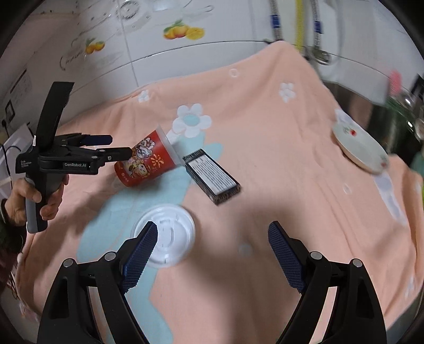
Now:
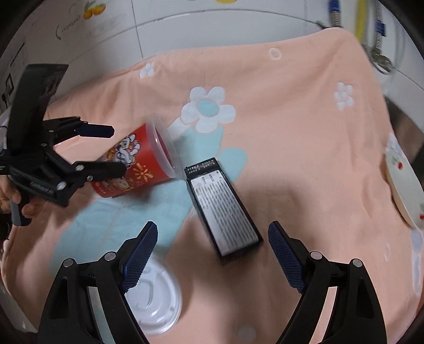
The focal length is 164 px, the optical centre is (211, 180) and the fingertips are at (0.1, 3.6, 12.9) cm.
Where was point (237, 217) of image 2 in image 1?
[221, 175]
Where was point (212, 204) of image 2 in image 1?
[204, 171]
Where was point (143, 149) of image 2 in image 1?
[157, 144]
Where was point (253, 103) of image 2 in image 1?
[223, 111]
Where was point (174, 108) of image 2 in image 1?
[167, 123]
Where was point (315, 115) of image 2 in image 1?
[268, 110]
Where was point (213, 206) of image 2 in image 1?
[205, 172]
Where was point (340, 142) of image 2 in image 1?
[289, 124]
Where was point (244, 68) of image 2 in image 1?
[214, 87]
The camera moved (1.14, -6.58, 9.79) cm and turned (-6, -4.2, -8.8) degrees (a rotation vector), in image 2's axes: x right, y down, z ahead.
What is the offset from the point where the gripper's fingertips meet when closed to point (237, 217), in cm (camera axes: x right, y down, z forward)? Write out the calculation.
In image 1: (221, 175)
Lens distortion: small
Without the rotation = (221, 175) rotated by (6, 4.2, 8.8) degrees = (235, 160)
Shift in y = 160 - 217 = -57 px
Pixels from centre = 160 - 180 = -20 px
Depth = (focal length * move down - pixels from centre * move ahead) / shift = (164 * (-6.58) - (-20) * 9.79) / (-57) = (-1079.12 - (-195.8)) / (-57) = -883.32 / (-57) = 15.5 cm
Right of the camera: about 2.6 cm
Down from the camera: about 3.6 cm
From the fingertips = (right, down, depth) - fingertips = (2.6, 3.6, 15.5) - (0.1, 3.6, 12.9) = (2.5, 0.0, 2.6) cm
Between the fingers? no
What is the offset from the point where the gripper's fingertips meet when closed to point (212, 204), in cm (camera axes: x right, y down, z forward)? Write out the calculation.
In image 1: (204, 171)
Lens distortion: small
Without the rotation = (204, 171) rotated by (6, 4.2, 8.8) degrees = (219, 154)
Shift in y = 154 - 204 = -50 px
Pixels from centre = 154 - 180 = -26 px
Depth = (focal length * move down - pixels from centre * move ahead) / shift = (164 * (-6.58) - (-26) * 9.79) / (-50) = (-1079.12 - (-254.54)) / (-50) = -824.58 / (-50) = 16.5 cm
Right of the camera = (x - centre x) * depth / focal length = (212 - 211) * 16.5 / 164 = 0.1 cm
Down from the camera = (y - centre y) * depth / focal length = (204 - 180) * 16.5 / 164 = 2.4 cm
From the fingertips = (right, down, depth) - fingertips = (0.1, 2.4, 16.5) - (0.1, 3.6, 12.9) = (0.0, -1.2, 3.6) cm
Between the fingers? no
